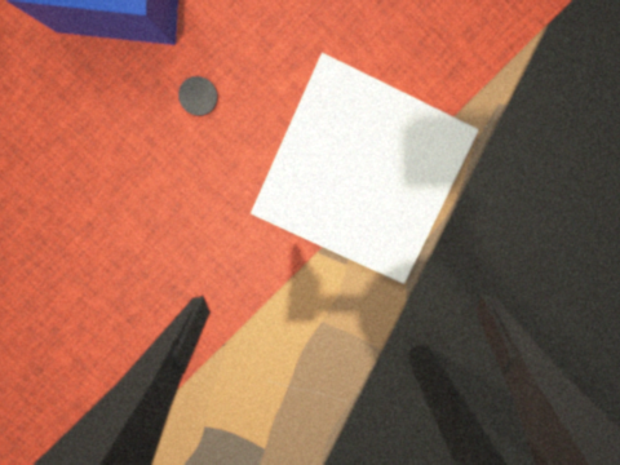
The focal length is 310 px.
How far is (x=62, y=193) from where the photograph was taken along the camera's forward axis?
20.8 centimetres

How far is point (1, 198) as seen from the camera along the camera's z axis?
21.2 cm

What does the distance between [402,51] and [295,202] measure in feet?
0.368

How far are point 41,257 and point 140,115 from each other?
109 mm

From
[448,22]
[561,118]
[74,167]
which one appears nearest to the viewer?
[448,22]

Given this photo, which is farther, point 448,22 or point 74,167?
point 74,167

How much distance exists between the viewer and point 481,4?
0.565 ft

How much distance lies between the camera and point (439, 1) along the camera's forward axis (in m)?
0.175

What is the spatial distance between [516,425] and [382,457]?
1.538ft

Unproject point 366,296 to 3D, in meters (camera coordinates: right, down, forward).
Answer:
(0.038, 0.041, 0.194)

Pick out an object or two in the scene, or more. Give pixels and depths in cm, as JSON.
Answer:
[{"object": "tile", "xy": [363, 169], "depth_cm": 18.4}, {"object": "coin", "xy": [198, 96], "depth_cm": 19.3}]

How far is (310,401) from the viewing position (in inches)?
7.97

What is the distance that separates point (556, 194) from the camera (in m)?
0.899

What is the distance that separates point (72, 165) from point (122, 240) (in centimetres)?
5.4

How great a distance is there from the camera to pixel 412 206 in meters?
0.183

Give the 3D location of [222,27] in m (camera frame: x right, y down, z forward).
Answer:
(-0.050, -0.122, 0.190)

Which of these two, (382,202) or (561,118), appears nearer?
(382,202)

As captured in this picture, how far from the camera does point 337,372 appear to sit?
0.199 metres
